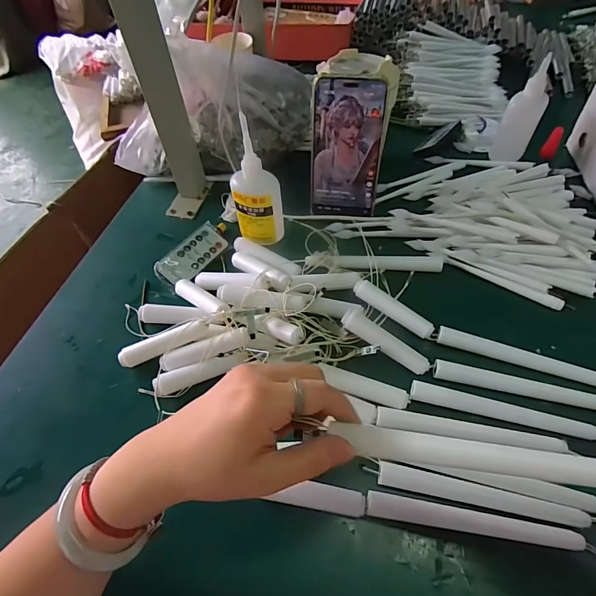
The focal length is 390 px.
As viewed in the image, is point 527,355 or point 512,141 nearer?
point 527,355

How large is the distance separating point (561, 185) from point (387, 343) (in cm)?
32.9

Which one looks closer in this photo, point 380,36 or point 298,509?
point 298,509

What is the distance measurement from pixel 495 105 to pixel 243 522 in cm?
65.9

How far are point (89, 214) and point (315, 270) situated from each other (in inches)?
28.71

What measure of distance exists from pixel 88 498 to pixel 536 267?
0.459 metres

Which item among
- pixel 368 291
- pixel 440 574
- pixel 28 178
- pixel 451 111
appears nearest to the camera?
pixel 440 574

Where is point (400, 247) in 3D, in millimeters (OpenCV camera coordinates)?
(123, -61, 465)

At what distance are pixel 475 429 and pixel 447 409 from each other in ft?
0.091

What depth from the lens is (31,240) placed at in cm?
80.9

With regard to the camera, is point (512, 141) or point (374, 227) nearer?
point (374, 227)

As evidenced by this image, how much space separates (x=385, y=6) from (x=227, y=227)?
53.6 centimetres

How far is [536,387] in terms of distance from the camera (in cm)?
35.8

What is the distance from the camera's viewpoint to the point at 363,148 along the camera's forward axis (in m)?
0.435

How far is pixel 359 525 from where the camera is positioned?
298 mm

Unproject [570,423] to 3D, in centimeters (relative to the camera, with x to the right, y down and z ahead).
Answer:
(23.3, 10.7, 33.3)

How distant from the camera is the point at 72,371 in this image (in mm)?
395

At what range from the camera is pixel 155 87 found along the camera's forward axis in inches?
17.01

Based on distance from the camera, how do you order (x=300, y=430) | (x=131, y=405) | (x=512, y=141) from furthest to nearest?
(x=512, y=141) > (x=131, y=405) > (x=300, y=430)

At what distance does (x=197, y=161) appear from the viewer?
521 mm

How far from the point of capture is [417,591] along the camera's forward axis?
279mm

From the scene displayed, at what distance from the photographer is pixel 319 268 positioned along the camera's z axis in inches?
17.30

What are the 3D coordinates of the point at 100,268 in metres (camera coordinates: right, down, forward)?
(-0.238, -0.036, 0.469)
